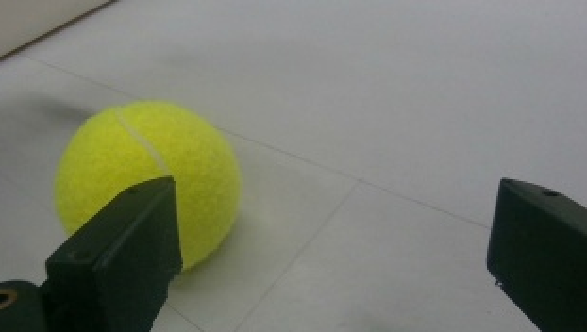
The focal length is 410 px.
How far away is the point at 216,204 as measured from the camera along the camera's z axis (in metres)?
0.14

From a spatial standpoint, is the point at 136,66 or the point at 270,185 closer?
the point at 270,185

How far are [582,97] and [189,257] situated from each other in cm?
20.5

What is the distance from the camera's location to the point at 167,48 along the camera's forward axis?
0.33 meters

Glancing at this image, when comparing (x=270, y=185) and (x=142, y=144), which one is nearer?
(x=142, y=144)

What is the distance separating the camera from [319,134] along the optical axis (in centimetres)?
21.9

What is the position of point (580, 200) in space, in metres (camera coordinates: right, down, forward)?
(0.114, 0.014, 0.161)

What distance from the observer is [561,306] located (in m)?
0.07

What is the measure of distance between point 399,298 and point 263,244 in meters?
0.06

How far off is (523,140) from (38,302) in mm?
199

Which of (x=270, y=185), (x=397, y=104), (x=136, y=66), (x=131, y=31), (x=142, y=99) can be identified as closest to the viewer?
(x=270, y=185)

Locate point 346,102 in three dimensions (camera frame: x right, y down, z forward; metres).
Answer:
(0.030, -0.036, 0.237)

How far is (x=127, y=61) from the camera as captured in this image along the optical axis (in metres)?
0.33

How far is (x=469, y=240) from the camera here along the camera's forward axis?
0.514 ft

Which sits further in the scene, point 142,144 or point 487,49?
point 487,49

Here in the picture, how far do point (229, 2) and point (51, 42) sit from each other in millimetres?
169

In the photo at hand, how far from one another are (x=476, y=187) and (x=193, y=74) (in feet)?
0.67

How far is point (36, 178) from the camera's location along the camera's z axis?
234mm

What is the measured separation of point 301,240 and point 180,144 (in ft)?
0.21

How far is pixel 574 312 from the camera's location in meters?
0.07

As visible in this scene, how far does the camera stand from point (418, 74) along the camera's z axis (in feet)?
0.81

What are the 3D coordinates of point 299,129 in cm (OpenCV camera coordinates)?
(0.3, -2.0, 22.6)

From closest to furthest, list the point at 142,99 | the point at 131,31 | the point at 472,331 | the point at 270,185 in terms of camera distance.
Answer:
the point at 472,331 → the point at 270,185 → the point at 142,99 → the point at 131,31
